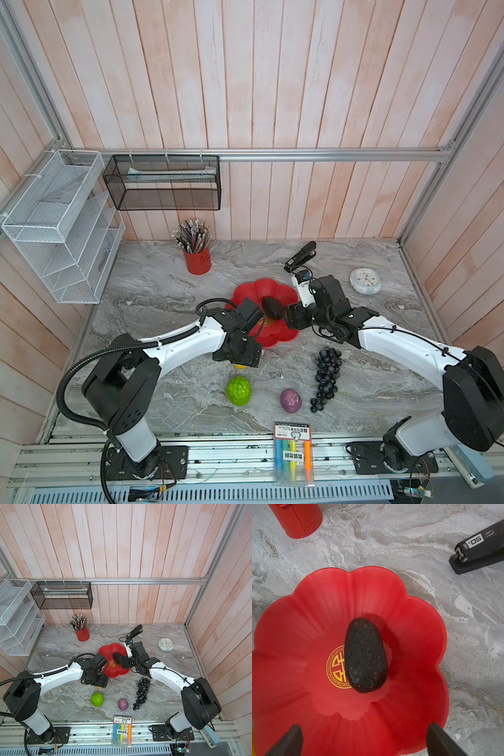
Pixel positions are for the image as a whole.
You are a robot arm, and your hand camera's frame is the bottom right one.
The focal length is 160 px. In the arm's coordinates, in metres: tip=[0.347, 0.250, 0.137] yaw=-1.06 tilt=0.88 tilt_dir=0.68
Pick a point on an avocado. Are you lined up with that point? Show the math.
Avocado: pixel (365, 654)
Going straight down, the gripper lands at: (378, 722)
Offset right in the image ≈ -0.008 m
Offset up in the image ≈ 0.067 m
Image right, in the arm's axes = (cos(yaw), sin(yaw)) = (cos(-1.06), sin(-1.06)) = (0.489, -0.872)
Image up, in the arm's axes = (-sin(yaw), cos(yaw)) = (0.872, 0.489)
Move = offset right × image right + offset up × image up = -0.008 × (0.489, -0.872) + 0.067 × (0.872, 0.489) = (0.055, 0.040) m
Target = tip + move = (0.347, 0.250) + (0.055, 0.040) = (0.402, 0.290) m
Distance to move = √(0.055² + 0.040²) = 0.068 m
Lined up (within 0.02 m)? 0.068 ≥ 0.02, so no
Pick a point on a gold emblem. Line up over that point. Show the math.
Gold emblem: pixel (336, 666)
Going straight down, the gripper lands at: (378, 722)
Offset right in the image ≈ -0.061 m
Offset up in the image ≈ 0.070 m
Image right, in the arm's axes = (cos(yaw), sin(yaw)) = (cos(-1.06), sin(-1.06)) = (0.489, -0.872)
Image up, in the arm's axes = (-sin(yaw), cos(yaw)) = (0.872, 0.489)
Move = offset right × image right + offset up × image up = -0.061 × (0.489, -0.872) + 0.070 × (0.872, 0.489) = (0.031, 0.087) m
Target = tip + move = (0.347, 0.250) + (0.031, 0.087) = (0.378, 0.337) m
Distance to move = √(0.031² + 0.087²) = 0.092 m
Lined up to begin with (within 0.02 m)? 0.092 ≥ 0.02, so no
